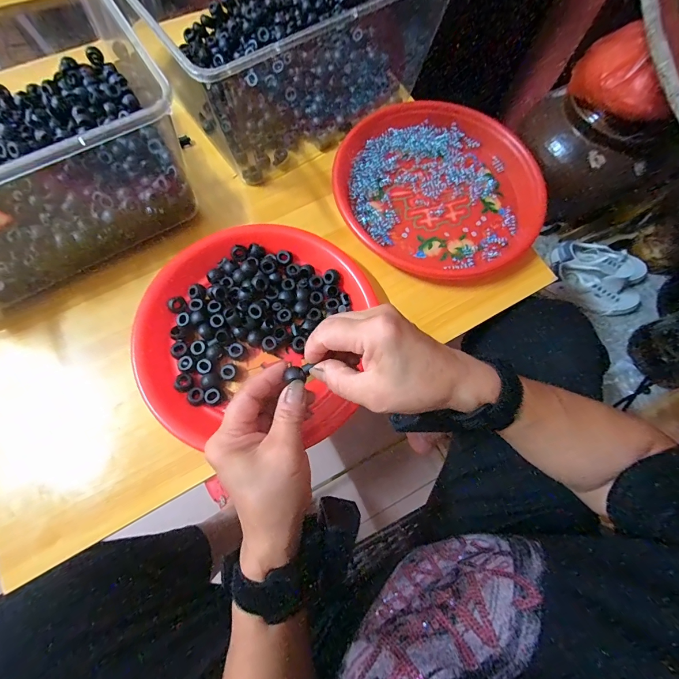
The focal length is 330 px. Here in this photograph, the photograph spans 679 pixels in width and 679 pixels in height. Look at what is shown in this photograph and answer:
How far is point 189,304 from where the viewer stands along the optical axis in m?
0.337

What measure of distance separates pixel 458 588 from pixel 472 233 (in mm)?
345

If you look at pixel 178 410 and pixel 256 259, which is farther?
pixel 256 259

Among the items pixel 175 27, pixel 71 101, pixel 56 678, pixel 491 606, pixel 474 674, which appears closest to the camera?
pixel 474 674

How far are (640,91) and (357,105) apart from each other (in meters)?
0.533

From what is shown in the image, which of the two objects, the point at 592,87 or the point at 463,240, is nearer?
the point at 463,240

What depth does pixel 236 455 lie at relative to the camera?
222mm

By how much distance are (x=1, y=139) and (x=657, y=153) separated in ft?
3.684

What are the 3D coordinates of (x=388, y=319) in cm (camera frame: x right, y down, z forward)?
(3.1, -1.3, 21.3)

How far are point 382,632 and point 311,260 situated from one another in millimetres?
315

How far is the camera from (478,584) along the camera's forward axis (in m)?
0.208

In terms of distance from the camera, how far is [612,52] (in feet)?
1.959

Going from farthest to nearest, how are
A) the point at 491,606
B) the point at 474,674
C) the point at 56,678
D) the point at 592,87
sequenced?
1. the point at 592,87
2. the point at 56,678
3. the point at 491,606
4. the point at 474,674

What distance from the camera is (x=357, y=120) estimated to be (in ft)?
1.375

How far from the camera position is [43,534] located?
307mm

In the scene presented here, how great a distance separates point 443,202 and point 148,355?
36.2 centimetres

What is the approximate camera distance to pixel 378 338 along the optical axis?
8.26 inches

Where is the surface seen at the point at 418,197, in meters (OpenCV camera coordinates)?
(0.095, -0.170, 0.401)

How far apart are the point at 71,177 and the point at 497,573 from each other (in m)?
0.504

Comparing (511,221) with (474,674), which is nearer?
(474,674)

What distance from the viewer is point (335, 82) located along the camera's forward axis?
16.70 inches

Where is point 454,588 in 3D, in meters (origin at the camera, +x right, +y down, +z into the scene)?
(0.074, 0.160, 0.215)

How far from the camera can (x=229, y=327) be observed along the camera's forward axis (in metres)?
0.325
